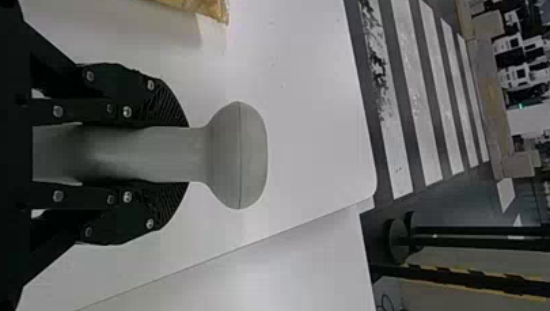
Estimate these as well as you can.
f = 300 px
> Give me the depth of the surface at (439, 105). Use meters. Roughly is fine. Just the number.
3.49
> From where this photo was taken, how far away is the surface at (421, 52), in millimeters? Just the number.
3316
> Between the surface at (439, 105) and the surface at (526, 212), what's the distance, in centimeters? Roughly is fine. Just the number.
634
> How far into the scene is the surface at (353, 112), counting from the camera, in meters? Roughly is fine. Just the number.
0.51
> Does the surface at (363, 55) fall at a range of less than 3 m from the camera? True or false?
true
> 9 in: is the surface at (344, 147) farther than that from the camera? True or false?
true
